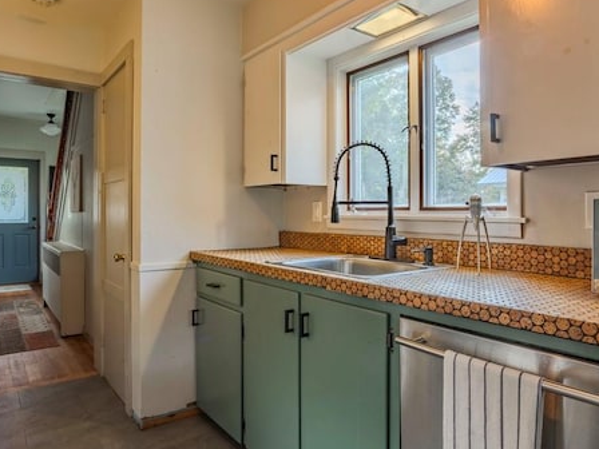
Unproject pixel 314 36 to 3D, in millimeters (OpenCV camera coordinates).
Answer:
(79, -968, 2142)

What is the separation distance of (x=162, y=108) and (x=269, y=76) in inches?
25.1

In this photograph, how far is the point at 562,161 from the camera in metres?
1.30

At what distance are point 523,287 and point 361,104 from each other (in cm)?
150

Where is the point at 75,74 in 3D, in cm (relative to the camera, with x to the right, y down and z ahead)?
(-155, -104, 291)

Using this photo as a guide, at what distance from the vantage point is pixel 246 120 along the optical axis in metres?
2.64

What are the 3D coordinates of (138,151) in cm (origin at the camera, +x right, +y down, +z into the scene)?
(-89, -41, 235)

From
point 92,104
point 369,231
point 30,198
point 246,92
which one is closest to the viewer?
point 369,231

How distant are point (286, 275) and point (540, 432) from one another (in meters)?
1.00

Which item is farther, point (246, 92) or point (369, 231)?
point (246, 92)

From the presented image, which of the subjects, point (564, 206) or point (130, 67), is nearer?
point (564, 206)

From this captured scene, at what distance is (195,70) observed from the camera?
2509 mm

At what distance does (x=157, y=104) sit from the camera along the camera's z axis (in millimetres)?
2366

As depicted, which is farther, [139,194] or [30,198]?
[30,198]

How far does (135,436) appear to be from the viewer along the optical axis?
7.54 ft

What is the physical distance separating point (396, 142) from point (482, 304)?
1319 millimetres

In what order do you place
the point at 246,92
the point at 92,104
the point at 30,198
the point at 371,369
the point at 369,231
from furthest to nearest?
1. the point at 30,198
2. the point at 92,104
3. the point at 246,92
4. the point at 369,231
5. the point at 371,369

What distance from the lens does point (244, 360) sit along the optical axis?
6.76ft

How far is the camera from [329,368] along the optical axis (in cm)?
156

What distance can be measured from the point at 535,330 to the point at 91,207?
137 inches

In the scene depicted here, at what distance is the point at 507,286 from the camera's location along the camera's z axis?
1.32 m

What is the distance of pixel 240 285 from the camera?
6.76 feet

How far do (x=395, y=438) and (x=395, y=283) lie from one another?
18.3 inches
